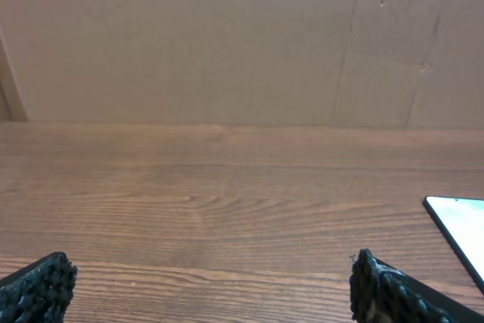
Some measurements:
distance, fingertips to the phone: 38.8 cm
